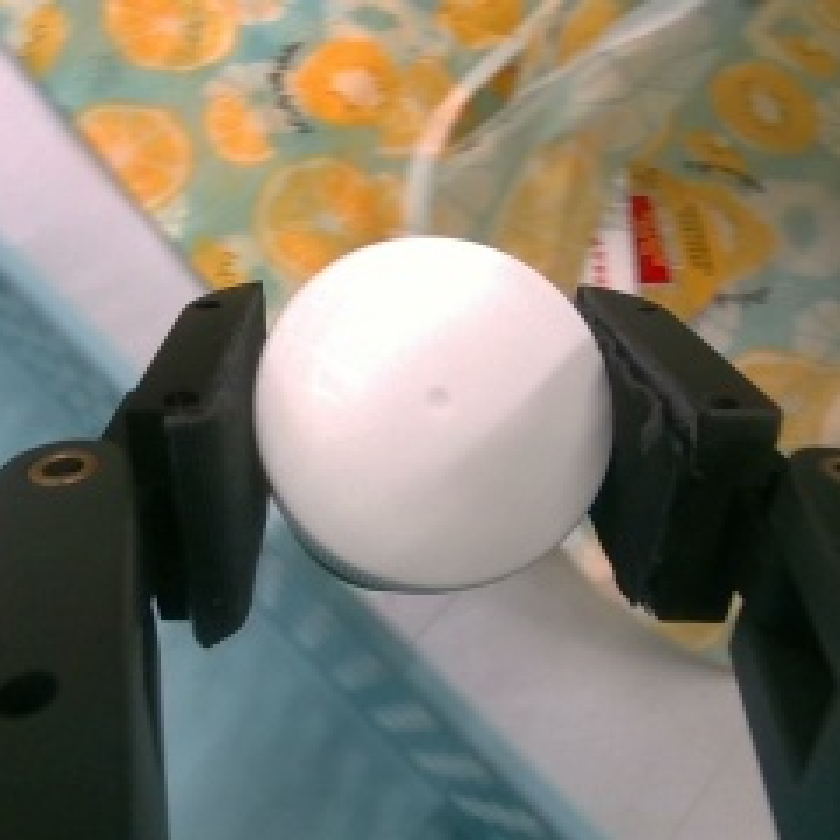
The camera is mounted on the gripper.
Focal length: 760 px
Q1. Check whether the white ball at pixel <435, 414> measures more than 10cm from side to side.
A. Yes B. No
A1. B

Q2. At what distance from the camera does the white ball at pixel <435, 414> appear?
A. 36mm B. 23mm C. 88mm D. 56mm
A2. C

